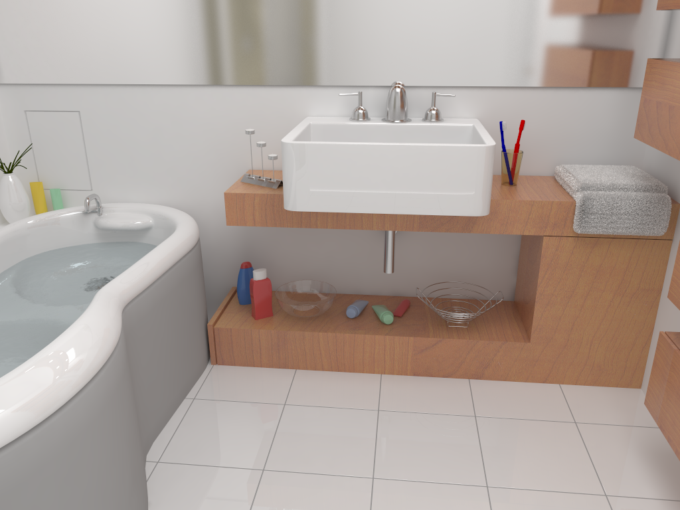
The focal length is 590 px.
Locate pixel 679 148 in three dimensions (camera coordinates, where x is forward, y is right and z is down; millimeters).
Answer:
(1587, 915, -287)

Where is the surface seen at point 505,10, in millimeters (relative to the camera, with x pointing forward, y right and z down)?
(2082, 586, -865)

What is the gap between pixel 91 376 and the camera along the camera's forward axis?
1.21 m

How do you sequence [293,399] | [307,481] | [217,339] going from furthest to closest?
[217,339]
[293,399]
[307,481]

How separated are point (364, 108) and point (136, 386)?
49.0 inches

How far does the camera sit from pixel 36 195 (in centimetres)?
250

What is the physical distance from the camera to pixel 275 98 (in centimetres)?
229

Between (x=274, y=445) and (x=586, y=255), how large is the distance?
1.22 meters

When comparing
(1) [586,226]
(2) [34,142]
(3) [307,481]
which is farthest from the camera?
(2) [34,142]

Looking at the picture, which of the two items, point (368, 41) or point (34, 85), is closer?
point (368, 41)

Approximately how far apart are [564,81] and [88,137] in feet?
6.18

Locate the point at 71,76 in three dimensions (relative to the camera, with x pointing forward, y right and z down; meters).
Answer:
(2.34, -1.07, -0.71)

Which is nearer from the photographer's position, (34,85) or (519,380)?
(519,380)

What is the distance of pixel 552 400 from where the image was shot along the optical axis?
6.92ft

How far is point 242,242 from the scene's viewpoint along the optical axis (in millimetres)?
2527

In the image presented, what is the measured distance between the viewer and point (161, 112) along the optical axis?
92.9 inches

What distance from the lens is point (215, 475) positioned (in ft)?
5.79

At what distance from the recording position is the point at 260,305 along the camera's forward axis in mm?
2323

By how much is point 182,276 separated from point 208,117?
2.27 ft

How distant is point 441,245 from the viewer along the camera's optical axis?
2.43 m

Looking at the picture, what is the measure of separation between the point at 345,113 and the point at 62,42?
3.73 feet

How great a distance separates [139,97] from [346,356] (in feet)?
4.31

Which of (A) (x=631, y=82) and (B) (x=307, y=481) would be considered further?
(A) (x=631, y=82)
